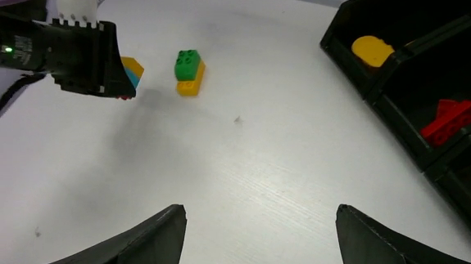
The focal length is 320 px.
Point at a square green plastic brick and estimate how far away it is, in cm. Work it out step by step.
Pixel: (186, 67)
Endpoints: (183, 81), (191, 50)
Apparent span = sqrt((191 - 183)^2 + (81 - 50)^2) = 32 px
True span ≈ 5.1 cm
Distance from the camera = focal length * true span / apparent span = 320 * 5.1 / 32 = 51.0 cm
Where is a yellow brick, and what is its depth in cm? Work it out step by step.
Pixel: (188, 89)
Endpoints: (181, 95), (203, 73)
Apparent span = sqrt((203 - 181)^2 + (95 - 73)^2) = 31 px
True span ≈ 5.3 cm
Distance from the camera = focal length * true span / apparent span = 320 * 5.3 / 31 = 54.7 cm
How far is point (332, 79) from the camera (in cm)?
47.8
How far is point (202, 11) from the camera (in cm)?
62.1
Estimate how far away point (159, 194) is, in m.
0.469
